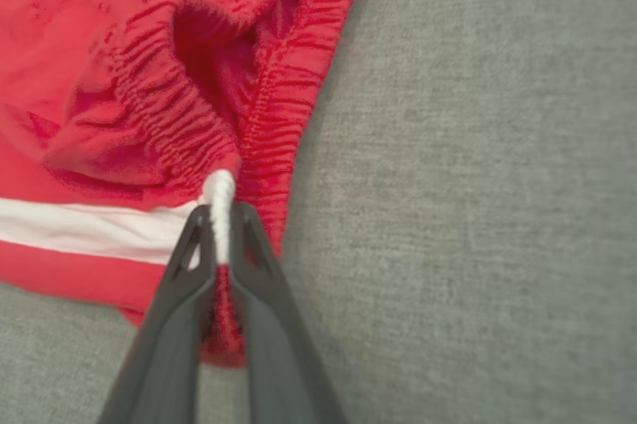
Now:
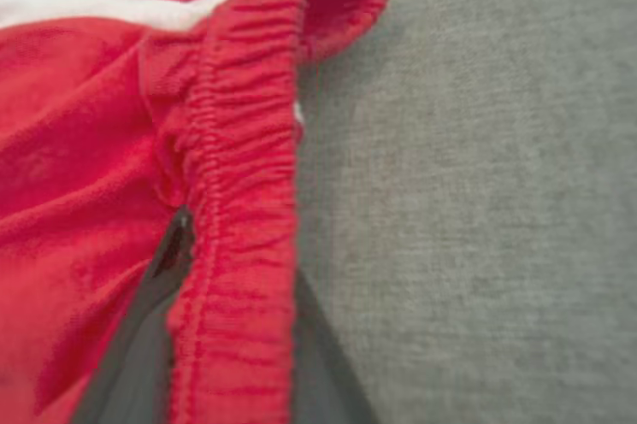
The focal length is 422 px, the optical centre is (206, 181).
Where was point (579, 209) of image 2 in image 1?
[494, 70]
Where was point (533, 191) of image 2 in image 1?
[465, 59]
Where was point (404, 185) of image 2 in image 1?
[375, 57]
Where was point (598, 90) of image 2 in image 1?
out of view
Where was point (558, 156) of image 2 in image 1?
[491, 37]
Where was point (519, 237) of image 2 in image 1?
[446, 87]
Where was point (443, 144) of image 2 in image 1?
[410, 30]
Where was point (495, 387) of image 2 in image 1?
[404, 175]
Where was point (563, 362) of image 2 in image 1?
[454, 161]
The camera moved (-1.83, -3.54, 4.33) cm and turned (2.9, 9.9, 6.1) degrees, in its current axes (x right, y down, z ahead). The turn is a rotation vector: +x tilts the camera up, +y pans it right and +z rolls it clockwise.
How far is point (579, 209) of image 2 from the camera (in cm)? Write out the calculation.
Same point in image 1: (494, 70)
Lens distortion: too large to triangulate
Estimated depth ≈ 7.8 cm
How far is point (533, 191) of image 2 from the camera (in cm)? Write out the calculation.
Same point in image 1: (465, 59)
Lens distortion: small
With the camera's turn undone = (465, 59) rotated by (-2.9, -9.9, -6.1) degrees = (359, 70)
Parallax in x = 359 - 533 = -174 px
Pixels from centre = 359 - 206 = 153 px
Depth = (focal length · move right - pixels from centre · move ahead) / parallax = (422 · (-1.83) - 153 · 4.33) / (-174) = (-772.26 - 662.49) / (-174) = -1434.75 / (-174) = 8.2 cm
